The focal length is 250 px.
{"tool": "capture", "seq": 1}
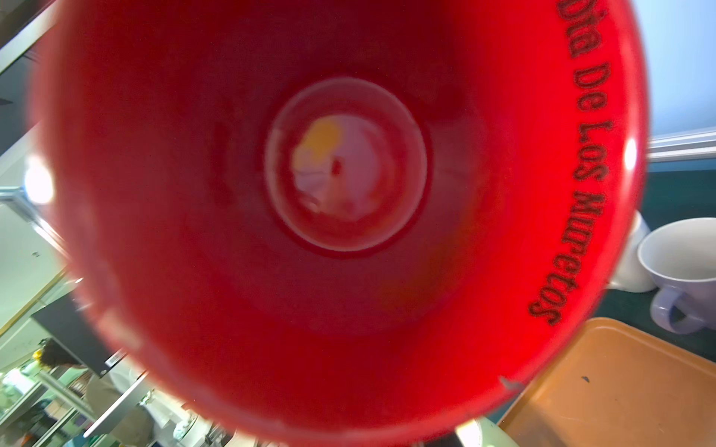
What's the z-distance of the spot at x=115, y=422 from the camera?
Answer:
That's 78.0 cm.
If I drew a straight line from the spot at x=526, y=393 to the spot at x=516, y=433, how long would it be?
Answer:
Approximately 4.9 cm.
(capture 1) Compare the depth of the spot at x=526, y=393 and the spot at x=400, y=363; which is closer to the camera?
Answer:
Pretty sure it's the spot at x=400, y=363.
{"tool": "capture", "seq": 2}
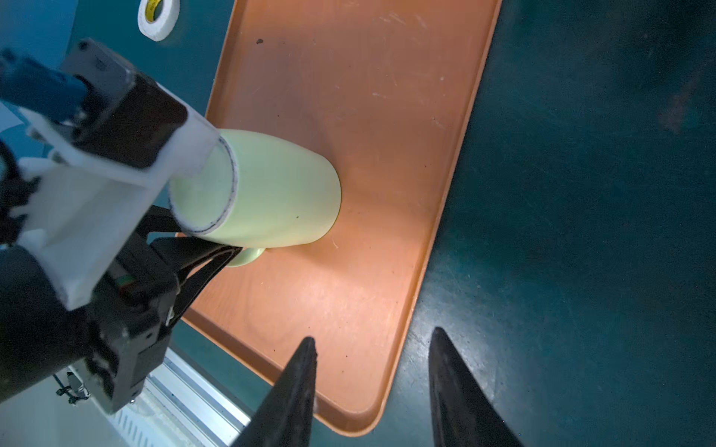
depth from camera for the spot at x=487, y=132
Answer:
Roughly 18.9 cm.
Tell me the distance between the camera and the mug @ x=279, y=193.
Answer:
Around 16.5 cm.
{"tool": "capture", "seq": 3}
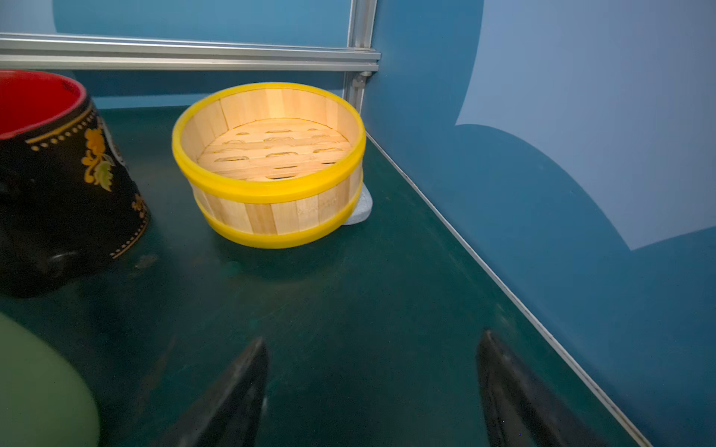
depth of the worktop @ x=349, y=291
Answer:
Estimated at 22.8 cm.
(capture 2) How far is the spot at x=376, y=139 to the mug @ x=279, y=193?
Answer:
Just about 9.8 cm.
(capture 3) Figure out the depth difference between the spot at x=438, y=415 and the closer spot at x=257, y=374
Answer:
The spot at x=438, y=415 sits 8.6 cm further back.
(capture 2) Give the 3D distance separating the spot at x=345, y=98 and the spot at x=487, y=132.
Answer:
Roughly 12.4 cm.
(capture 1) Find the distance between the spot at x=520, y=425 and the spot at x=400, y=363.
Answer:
It's about 42.1 cm.
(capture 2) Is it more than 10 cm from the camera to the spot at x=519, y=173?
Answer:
yes
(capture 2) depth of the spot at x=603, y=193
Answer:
16.2 cm.
